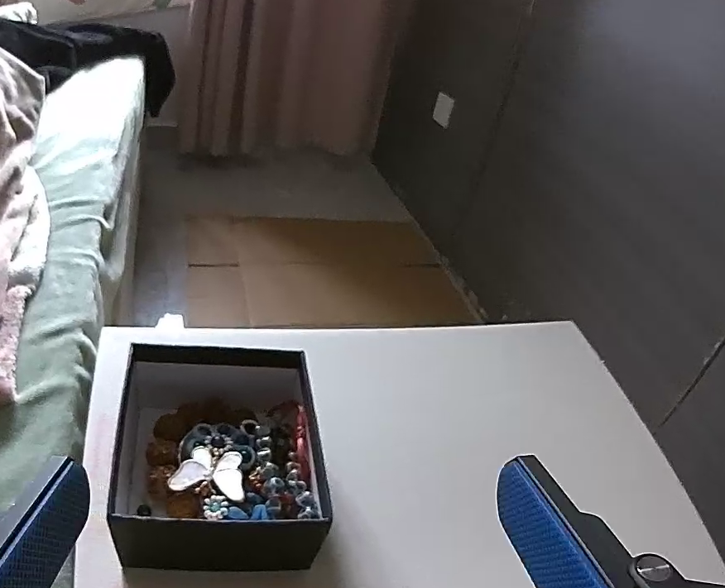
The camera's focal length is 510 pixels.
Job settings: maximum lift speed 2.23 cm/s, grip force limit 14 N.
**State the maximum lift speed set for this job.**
The maximum lift speed is 2.23 cm/s.

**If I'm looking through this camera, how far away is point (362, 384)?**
36.4 cm

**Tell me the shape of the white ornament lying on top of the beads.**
It is shaped like a butterfly.

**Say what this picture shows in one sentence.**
A gripper with blue pads is held over a white table that has an open box of colorful beaded jewelry on it, beside a bed.

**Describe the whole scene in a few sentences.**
An open black box full of beaded jewelry sits on a white tabletop, with two blue-padded gripper fingers at the lower edges of the view. To the left is a bed with a light green sheet and some blankets, and to the right is a dark wall. Flattened cardboard lies on the floor beyond the table, in front of a pinkish curtain.

